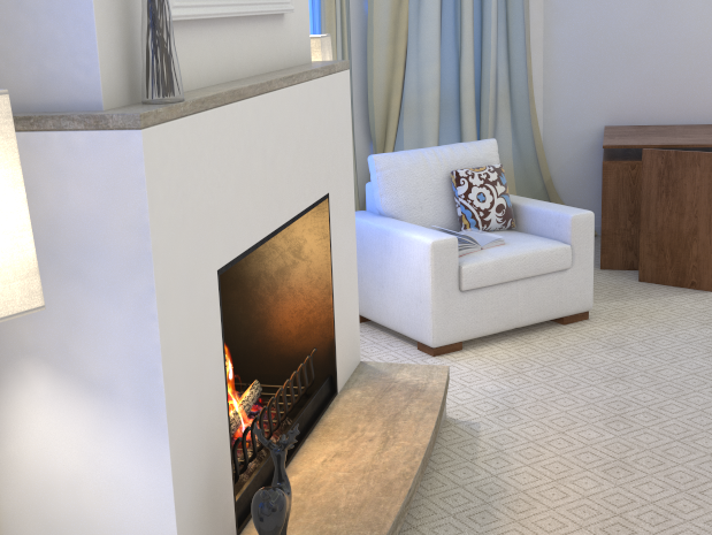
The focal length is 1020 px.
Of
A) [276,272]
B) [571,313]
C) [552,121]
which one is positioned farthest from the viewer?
[552,121]

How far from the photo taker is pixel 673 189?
14.9 feet

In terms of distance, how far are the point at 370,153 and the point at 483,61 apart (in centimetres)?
74

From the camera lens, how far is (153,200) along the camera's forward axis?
5.81ft

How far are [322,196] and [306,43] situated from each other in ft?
1.61

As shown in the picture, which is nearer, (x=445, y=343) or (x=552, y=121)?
(x=445, y=343)

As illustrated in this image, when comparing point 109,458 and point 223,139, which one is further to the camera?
point 223,139

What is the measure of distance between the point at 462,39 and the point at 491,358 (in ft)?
6.37

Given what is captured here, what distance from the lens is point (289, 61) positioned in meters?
2.83

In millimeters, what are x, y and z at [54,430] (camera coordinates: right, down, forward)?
(-574, 311, 1917)

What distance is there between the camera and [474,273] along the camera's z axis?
3823mm

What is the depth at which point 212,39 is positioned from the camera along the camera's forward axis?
2277 mm

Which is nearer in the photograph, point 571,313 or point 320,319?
point 320,319

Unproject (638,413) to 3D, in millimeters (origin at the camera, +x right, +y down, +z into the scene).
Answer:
(889, 460, 3266)

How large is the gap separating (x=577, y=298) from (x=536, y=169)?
1.49 m

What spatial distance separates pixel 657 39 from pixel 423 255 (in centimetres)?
236

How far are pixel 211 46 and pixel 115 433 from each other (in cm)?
90

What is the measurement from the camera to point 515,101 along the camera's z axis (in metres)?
5.34

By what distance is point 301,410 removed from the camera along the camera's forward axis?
276 centimetres

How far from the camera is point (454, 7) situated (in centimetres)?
508

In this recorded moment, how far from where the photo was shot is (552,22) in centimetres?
546

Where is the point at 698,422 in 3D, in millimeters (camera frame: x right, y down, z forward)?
(1047, 475, 3184)

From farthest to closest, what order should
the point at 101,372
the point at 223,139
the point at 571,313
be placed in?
the point at 571,313 → the point at 223,139 → the point at 101,372
